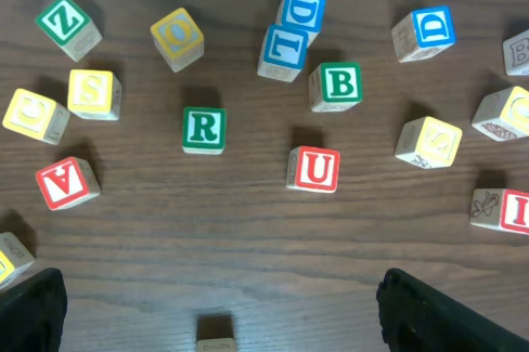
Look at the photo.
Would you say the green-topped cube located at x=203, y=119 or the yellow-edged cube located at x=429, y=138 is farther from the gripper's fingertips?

the yellow-edged cube

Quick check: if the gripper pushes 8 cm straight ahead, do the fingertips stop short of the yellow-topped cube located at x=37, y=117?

yes

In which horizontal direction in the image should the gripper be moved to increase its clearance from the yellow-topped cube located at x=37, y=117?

right

